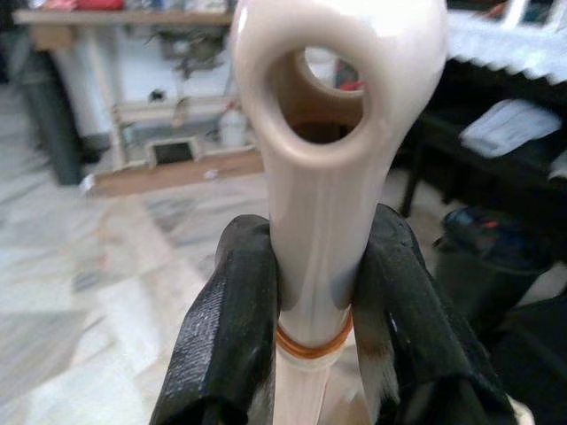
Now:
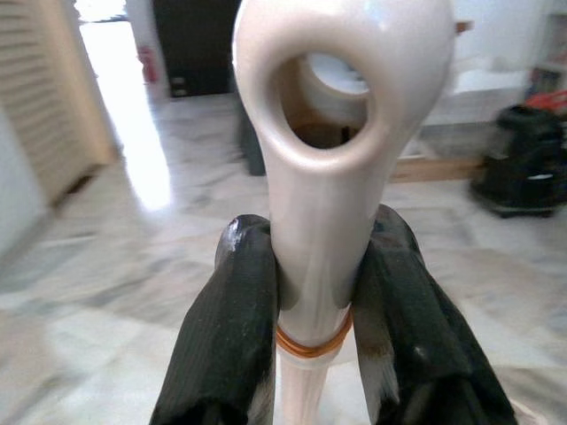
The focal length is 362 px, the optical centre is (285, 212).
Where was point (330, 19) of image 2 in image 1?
moved
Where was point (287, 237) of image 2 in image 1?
moved
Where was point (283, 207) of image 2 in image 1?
moved
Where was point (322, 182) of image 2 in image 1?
moved
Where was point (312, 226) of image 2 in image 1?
moved
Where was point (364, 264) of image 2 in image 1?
on the gripper
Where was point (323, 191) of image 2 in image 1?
moved
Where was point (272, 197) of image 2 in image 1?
moved
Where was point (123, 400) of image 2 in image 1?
out of view
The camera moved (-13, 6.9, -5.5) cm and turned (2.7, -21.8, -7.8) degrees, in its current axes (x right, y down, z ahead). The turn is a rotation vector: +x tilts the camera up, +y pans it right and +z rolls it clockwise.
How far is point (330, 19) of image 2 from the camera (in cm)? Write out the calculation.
In image 1: it moved, so can't triangulate
Estimated depth ≈ 5.3 cm
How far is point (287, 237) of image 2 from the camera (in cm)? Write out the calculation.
In image 1: it moved, so can't triangulate
Estimated depth ≈ 7.3 cm
